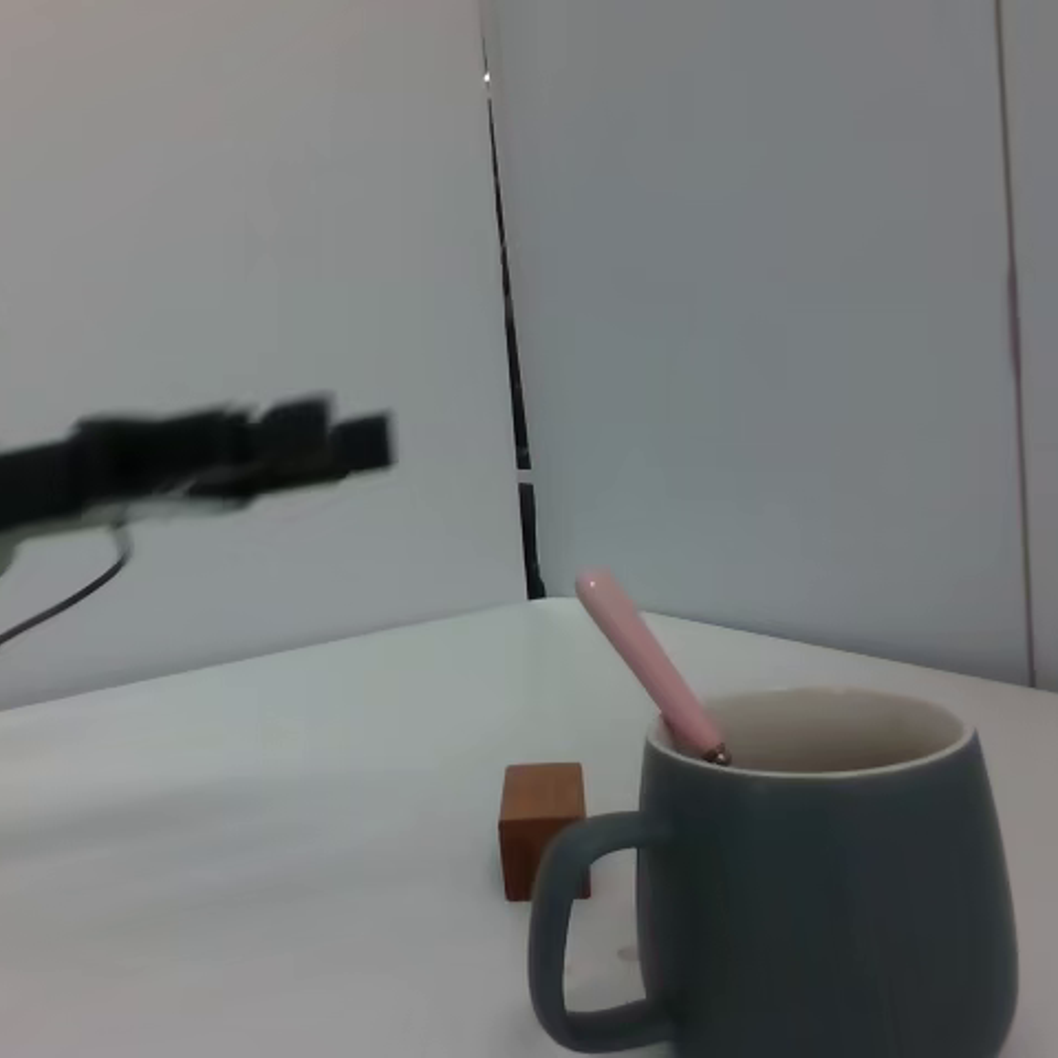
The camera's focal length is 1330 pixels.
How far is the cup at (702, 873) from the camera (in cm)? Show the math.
Real size: about 11.3 cm
Edges: (538, 873), (1006, 873)
Size in the image = 1006 - 538 = 468 px
Depth = focal length * real size / size in the image = 1330 * 11.3 / 468 = 32.1 cm
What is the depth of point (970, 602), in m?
0.699
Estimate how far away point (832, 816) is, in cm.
30.8
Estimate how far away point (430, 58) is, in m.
0.908
